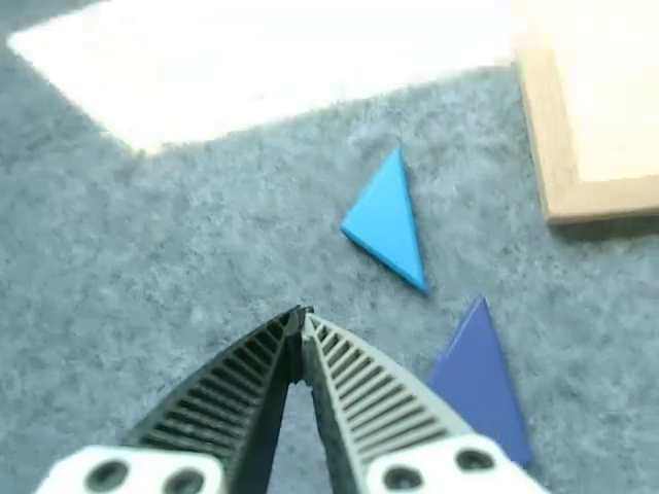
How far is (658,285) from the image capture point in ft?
0.445

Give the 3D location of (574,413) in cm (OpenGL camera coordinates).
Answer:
(7.1, -4.9, -13.5)

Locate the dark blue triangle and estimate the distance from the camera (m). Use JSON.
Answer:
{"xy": [479, 384], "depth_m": 0.134}

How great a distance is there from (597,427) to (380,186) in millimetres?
95

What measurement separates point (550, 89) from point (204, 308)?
0.138 m

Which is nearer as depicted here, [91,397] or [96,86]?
[91,397]

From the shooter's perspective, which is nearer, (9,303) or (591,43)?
(591,43)

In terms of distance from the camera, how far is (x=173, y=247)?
0.585ft

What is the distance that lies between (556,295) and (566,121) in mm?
54

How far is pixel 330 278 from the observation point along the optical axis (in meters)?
0.161

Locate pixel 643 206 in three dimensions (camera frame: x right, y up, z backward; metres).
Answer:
(0.090, 0.011, -0.134)

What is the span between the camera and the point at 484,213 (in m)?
0.151

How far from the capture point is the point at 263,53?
183mm

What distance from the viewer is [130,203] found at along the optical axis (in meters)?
0.187

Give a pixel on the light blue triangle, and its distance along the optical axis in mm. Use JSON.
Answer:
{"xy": [390, 220], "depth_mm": 149}

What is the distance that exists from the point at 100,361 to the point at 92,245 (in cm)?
4.6

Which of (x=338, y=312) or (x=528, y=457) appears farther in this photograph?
(x=338, y=312)

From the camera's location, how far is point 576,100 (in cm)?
14.7

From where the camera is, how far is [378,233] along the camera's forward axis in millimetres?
150
